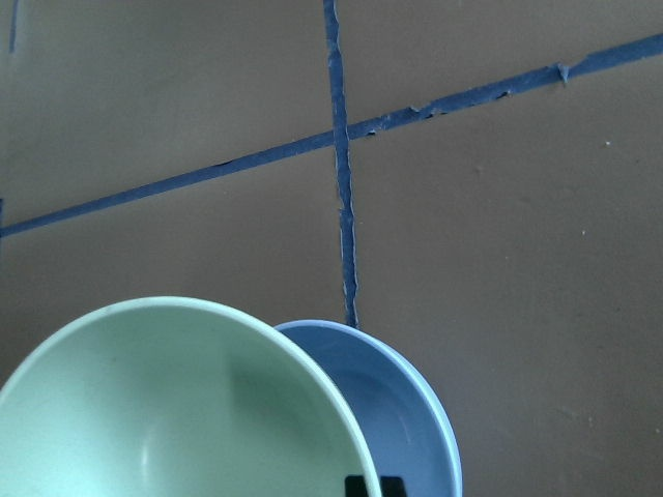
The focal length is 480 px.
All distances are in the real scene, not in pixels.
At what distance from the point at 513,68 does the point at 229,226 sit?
0.21m

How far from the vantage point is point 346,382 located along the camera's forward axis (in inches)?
10.54

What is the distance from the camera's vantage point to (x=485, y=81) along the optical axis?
26.3cm

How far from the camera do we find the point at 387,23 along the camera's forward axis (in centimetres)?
29.8

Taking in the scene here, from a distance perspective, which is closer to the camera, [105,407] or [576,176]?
[105,407]

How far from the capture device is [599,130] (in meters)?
0.23

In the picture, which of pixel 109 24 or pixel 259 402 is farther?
pixel 109 24

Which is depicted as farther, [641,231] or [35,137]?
[35,137]

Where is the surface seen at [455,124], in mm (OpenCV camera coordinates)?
(69, -69, 269)

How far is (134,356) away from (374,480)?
98 millimetres

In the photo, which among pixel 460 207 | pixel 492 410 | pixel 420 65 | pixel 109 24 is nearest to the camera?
pixel 492 410

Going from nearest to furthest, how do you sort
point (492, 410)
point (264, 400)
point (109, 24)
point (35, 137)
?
point (264, 400) → point (492, 410) → point (109, 24) → point (35, 137)

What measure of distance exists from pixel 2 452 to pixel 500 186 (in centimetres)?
24.3

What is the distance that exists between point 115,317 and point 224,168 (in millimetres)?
201

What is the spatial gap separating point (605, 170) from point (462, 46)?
105 mm

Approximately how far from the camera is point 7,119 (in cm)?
51.7

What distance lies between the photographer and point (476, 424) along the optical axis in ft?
0.80

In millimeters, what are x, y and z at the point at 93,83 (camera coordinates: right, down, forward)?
(-222, -152, 445)

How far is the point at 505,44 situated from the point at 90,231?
1.172 ft

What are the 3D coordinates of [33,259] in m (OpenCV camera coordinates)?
(-0.286, 0.012, 0.456)

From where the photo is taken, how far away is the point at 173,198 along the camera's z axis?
0.37 meters

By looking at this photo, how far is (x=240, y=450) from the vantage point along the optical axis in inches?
7.32

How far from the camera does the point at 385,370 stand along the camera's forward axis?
0.834 feet
